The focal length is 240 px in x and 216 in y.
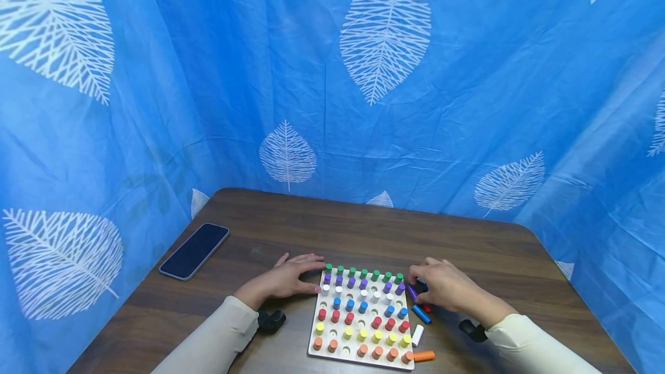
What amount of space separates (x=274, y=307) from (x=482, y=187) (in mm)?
634

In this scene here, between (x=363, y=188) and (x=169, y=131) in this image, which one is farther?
(x=363, y=188)

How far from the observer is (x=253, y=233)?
0.67m

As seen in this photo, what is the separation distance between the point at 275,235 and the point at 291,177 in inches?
7.76

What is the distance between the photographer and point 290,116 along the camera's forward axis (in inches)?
23.35

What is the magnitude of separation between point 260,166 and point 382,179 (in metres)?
0.36

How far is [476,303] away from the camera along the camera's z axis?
40.5cm

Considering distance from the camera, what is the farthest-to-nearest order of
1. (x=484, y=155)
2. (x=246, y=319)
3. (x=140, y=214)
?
(x=484, y=155)
(x=140, y=214)
(x=246, y=319)

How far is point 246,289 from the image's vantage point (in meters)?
0.44

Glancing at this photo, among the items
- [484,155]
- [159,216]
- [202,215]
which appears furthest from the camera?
[202,215]

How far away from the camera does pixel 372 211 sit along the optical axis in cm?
78.1

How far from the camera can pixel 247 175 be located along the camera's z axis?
0.76 meters

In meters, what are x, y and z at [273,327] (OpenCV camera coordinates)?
(-0.104, 0.287, 0.448)

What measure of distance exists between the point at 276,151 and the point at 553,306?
2.582 feet

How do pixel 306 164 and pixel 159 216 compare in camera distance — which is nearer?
pixel 159 216

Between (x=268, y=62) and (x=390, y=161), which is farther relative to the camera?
(x=390, y=161)

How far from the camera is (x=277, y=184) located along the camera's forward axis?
30.03 inches

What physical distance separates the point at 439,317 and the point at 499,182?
0.43 m

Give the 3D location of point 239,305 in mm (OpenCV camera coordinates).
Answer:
(-153, 223, 412)

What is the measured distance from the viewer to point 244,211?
2.404 ft

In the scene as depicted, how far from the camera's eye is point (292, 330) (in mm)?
467

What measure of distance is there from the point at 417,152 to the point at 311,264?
0.41 meters

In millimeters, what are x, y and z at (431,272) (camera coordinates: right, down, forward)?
(199, 185, 476)
